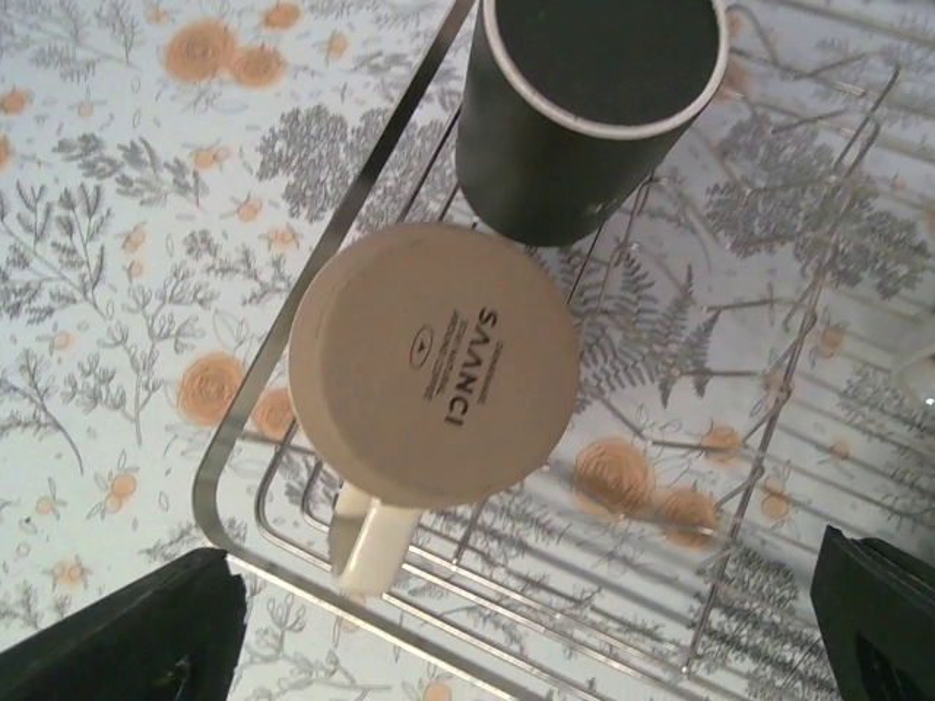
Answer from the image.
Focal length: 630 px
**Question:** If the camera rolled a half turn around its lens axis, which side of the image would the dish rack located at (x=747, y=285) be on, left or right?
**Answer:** left

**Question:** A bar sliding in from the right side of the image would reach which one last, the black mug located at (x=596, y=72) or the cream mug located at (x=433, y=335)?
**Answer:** the cream mug

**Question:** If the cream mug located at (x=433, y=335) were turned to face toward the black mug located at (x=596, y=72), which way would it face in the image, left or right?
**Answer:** right

